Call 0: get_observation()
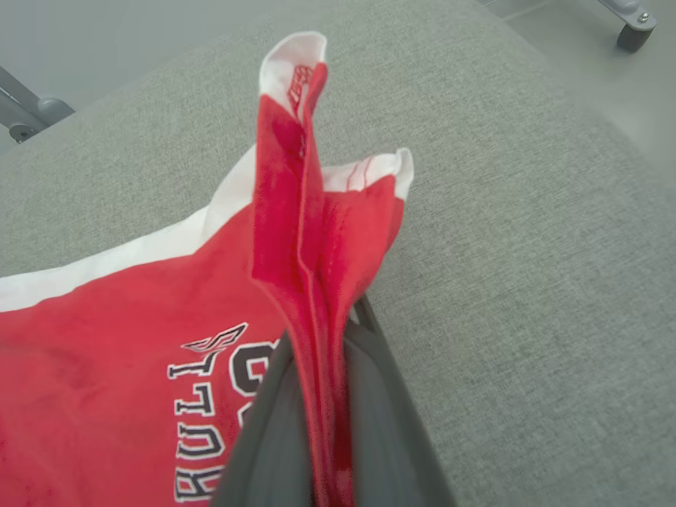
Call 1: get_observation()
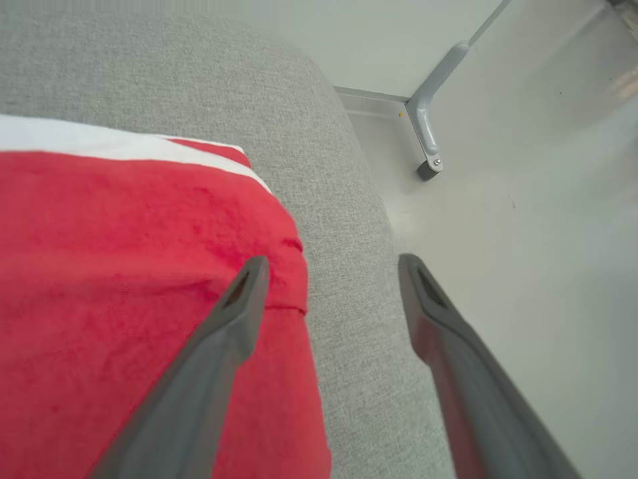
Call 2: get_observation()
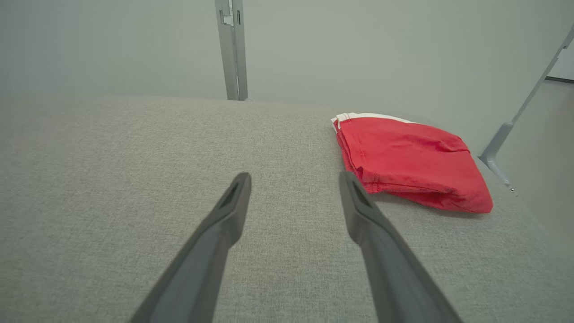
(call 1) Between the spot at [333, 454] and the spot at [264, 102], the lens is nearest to the spot at [333, 454].
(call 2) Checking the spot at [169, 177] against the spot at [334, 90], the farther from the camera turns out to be the spot at [334, 90].
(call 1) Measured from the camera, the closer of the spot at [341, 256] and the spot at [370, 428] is the spot at [370, 428].
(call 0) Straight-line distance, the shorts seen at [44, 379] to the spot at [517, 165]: 244 mm.
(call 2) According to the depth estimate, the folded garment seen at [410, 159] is 258 mm from the camera.
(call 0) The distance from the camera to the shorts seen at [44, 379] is 148 mm.
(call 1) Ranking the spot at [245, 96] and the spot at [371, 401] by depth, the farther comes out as the spot at [245, 96].
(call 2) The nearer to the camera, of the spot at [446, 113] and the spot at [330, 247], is the spot at [330, 247].
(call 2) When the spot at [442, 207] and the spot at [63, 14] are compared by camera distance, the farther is the spot at [63, 14].
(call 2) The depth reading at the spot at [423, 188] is 227 mm.
